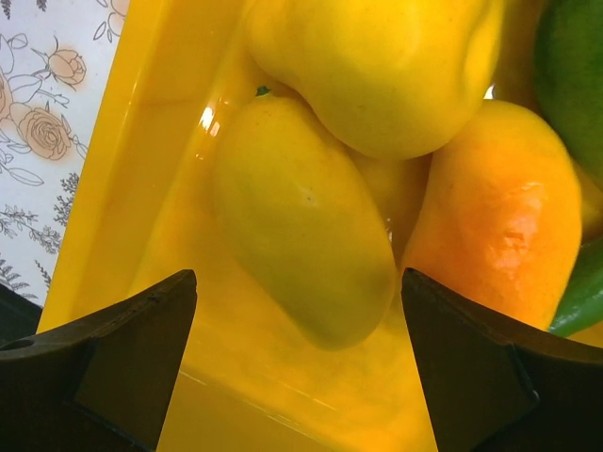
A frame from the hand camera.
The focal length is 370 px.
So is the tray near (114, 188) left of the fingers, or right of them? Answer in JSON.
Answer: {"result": "left"}
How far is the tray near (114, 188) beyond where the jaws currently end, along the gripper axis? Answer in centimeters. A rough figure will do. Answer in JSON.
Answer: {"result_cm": 2}
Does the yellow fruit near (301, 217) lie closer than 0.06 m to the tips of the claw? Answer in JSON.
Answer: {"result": true}
